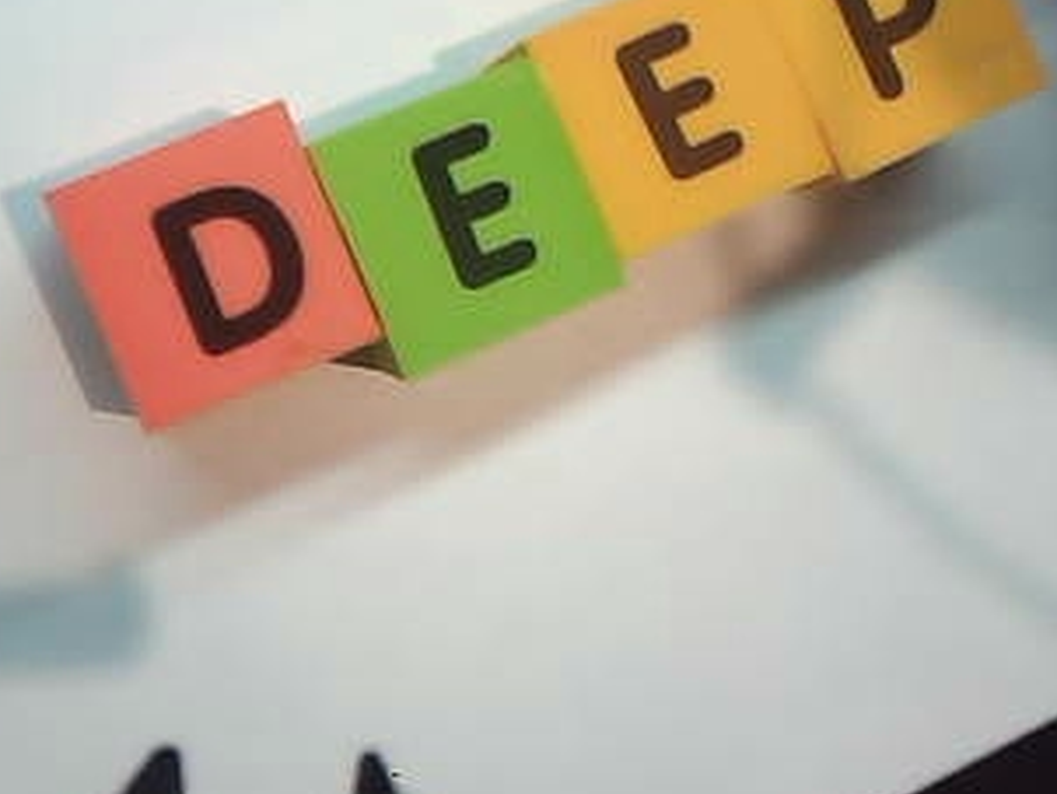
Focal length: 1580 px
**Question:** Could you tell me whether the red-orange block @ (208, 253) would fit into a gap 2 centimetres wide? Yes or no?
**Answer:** No

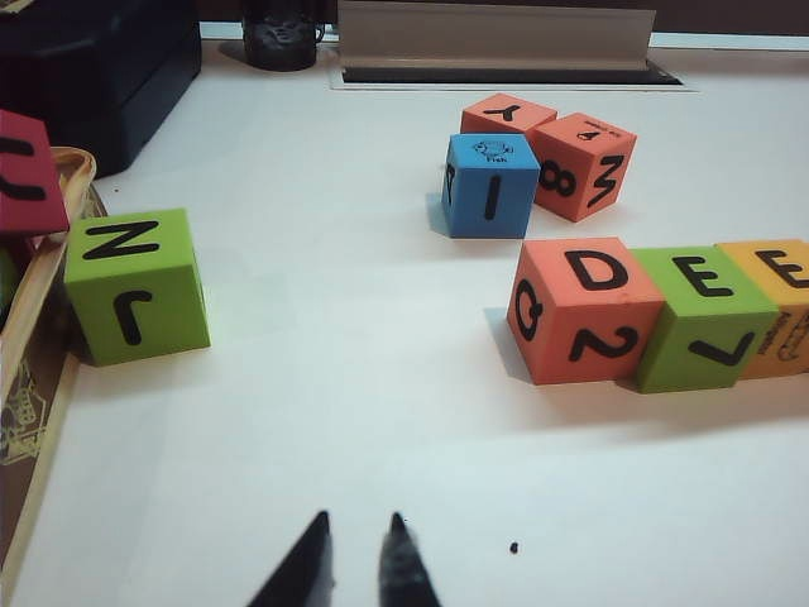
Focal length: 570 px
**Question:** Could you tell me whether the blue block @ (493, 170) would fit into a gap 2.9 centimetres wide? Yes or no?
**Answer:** No

